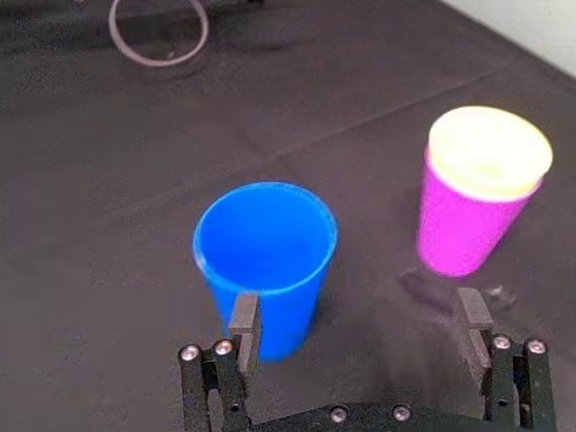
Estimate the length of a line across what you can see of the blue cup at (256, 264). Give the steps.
True size ≈ 6.0 cm
Edge pixels: (193, 244), (321, 286)
Apparent size = sqrt((321 - 193)^2 + (286 - 244)^2) = 135 px
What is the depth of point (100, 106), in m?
0.413
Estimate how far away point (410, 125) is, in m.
0.423
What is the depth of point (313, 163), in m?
0.379
